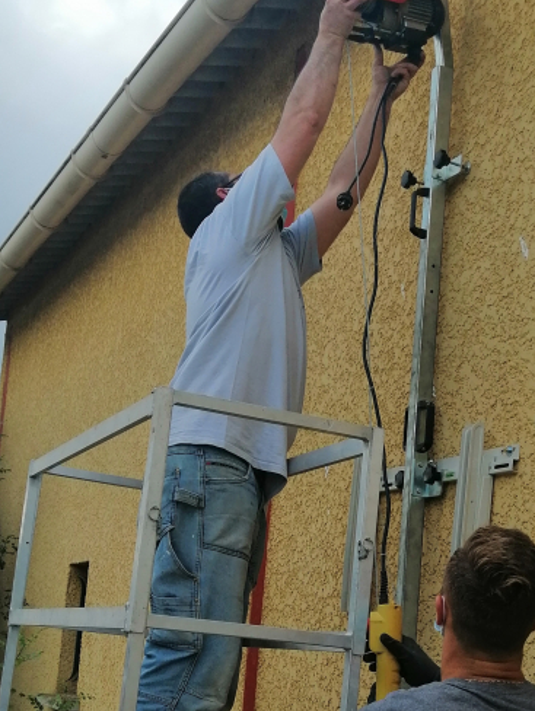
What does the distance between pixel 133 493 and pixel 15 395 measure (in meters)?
3.73

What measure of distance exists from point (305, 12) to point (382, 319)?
164 cm

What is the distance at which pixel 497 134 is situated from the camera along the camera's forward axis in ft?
9.67

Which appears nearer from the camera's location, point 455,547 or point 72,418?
point 455,547

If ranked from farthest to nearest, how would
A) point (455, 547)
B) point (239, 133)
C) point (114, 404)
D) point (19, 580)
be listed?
point (114, 404) > point (239, 133) > point (19, 580) > point (455, 547)

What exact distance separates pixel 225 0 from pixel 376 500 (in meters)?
2.54

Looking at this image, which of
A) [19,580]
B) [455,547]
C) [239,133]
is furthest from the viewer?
[239,133]

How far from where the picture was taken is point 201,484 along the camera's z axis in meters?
2.51

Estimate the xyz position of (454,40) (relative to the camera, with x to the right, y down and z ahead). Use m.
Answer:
(0.50, -0.84, 3.26)

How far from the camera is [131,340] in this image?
6.17 meters

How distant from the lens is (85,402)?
6.91m

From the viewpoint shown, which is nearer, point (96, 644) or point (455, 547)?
point (455, 547)

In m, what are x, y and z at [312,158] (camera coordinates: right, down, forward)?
(0.16, -0.68, 4.21)

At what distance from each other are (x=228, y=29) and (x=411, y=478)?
2.31m

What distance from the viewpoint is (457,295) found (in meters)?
2.98

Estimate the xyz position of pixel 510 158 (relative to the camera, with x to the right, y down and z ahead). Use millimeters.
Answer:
(583, -469, 2869)

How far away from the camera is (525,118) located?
9.32 ft

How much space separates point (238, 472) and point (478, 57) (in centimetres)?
130

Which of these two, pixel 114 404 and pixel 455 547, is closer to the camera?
pixel 455 547

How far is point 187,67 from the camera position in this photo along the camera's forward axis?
4.92 metres

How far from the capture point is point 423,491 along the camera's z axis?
2882 mm

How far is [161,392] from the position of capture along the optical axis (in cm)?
221

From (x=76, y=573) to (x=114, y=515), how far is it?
89 cm
